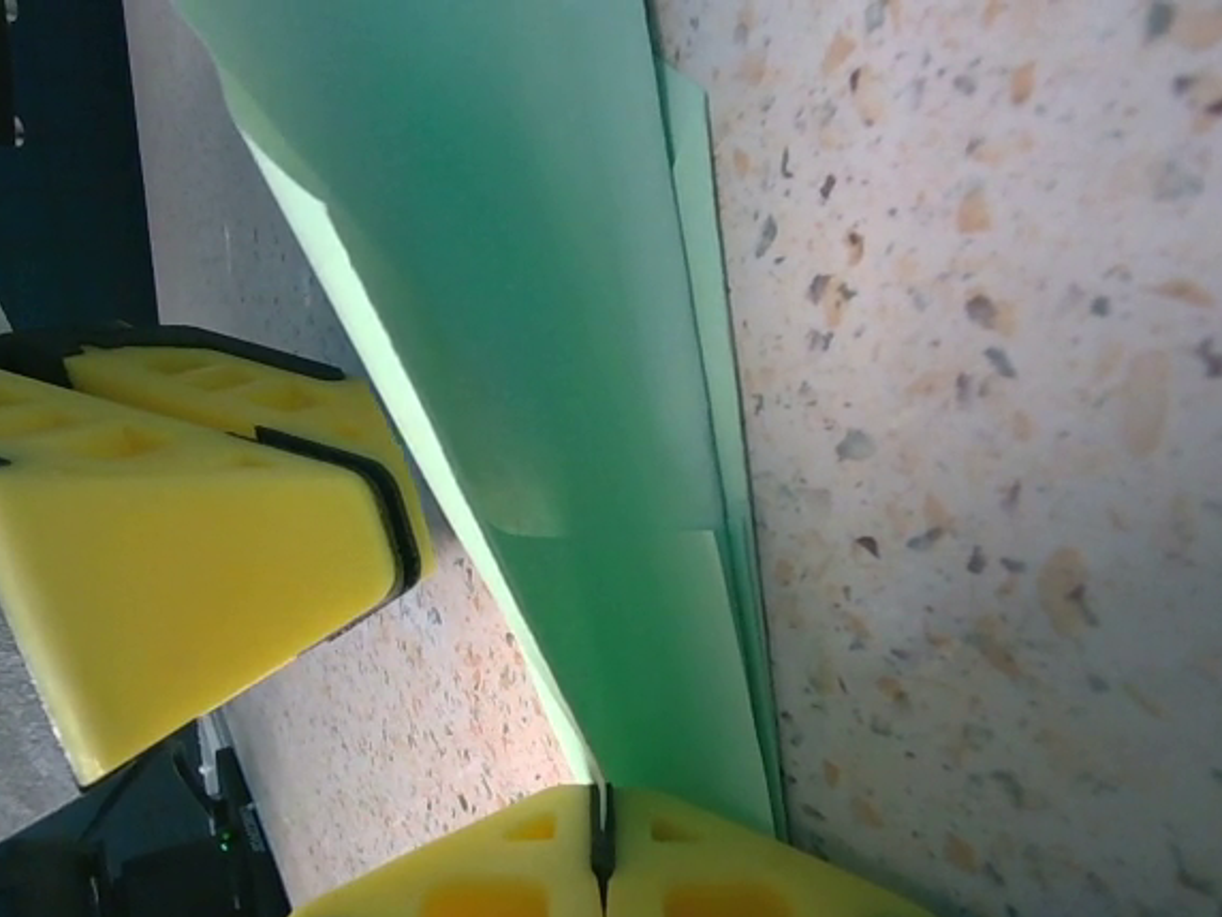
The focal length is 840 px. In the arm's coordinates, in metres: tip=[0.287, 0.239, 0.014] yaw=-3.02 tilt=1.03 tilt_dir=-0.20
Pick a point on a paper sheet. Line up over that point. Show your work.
Paper sheet: pixel (550, 321)
Spot straight below the gripper: (677, 807)
Offset right in the picture ≈ -0.006 m
Offset up in the picture ≈ 0.056 m
Picture right, in the arm's axes = (cos(yaw), sin(yaw)) = (cos(-3.02), sin(-3.02)) = (-0.993, -0.121)
Picture up, in the arm's axes = (-sin(yaw), cos(yaw)) = (0.121, -0.993)
Move = offset right × picture right + offset up × picture up = -0.006 × (-0.993, -0.121) + 0.056 × (0.121, -0.993) = (0.013, -0.055) m
Target = tip + move = (0.287, 0.239) + (0.013, -0.055) = (0.300, 0.184) m
Distance to move = √(0.013² + (-0.055)²) = 0.057 m
Lined up before the move (within 0.02 m)? 0.057 ≥ 0.02, so no
